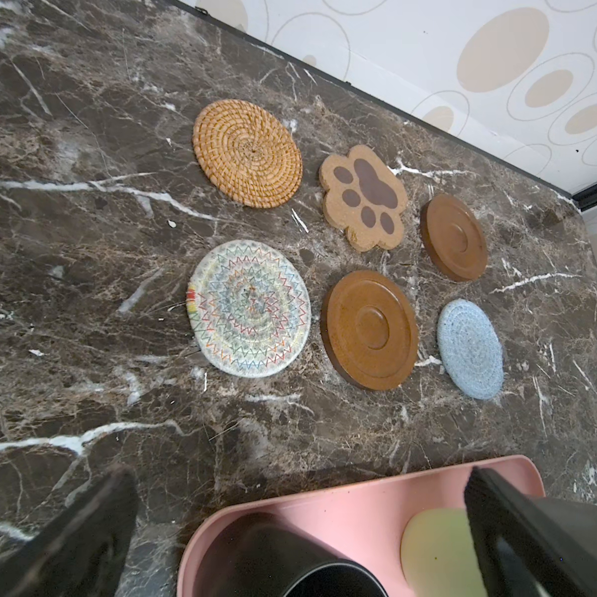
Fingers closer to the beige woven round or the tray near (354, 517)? The tray is nearer.
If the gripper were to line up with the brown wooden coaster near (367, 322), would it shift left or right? Hmm, right.
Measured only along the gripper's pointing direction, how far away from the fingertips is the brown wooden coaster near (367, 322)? Roughly 21.7cm ahead of the tips.
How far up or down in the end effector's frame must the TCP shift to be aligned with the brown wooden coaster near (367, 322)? Go 7.6cm down.
